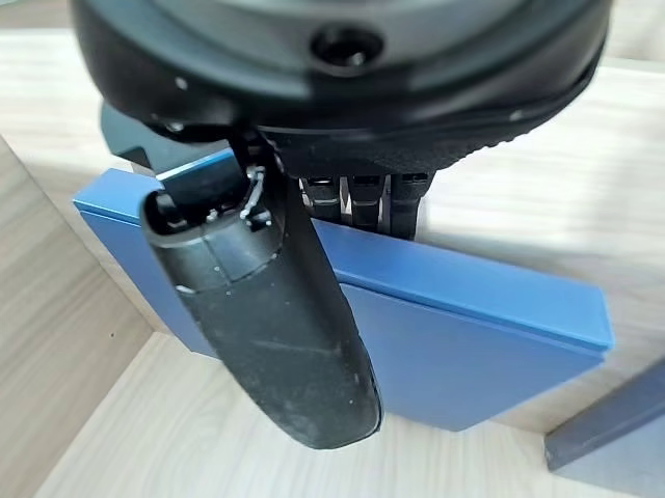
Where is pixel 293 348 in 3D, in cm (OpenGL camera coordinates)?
(-0.9, -2.2, -7.7)

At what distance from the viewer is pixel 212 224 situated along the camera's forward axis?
0.060m

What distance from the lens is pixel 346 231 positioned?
15.4 cm

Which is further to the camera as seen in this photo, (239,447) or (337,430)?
(239,447)

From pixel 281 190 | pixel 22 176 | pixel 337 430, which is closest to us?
pixel 281 190

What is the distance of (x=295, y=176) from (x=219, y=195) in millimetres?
18

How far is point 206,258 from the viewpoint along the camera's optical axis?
61 mm

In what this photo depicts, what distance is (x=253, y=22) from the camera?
42 mm

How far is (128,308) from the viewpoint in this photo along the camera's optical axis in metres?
0.399

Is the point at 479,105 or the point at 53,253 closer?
the point at 479,105

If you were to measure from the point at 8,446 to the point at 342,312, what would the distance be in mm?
419

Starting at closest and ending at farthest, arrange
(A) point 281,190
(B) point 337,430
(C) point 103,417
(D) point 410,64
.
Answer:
(D) point 410,64 → (A) point 281,190 → (B) point 337,430 → (C) point 103,417

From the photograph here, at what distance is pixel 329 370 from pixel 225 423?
351 millimetres

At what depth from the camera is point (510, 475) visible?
1.046ft

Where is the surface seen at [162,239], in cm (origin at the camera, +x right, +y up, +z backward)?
(-3.3, 0.4, -6.2)

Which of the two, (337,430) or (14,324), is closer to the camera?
(337,430)

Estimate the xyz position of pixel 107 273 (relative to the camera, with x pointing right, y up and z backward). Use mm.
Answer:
(-257, -16, -360)

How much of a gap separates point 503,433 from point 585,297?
0.929ft

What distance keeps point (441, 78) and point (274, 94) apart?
24 millimetres

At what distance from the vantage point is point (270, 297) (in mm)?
68

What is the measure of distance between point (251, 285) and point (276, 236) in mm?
12

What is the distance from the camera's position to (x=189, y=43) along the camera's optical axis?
0.043 m

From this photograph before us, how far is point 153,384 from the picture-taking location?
1.327ft
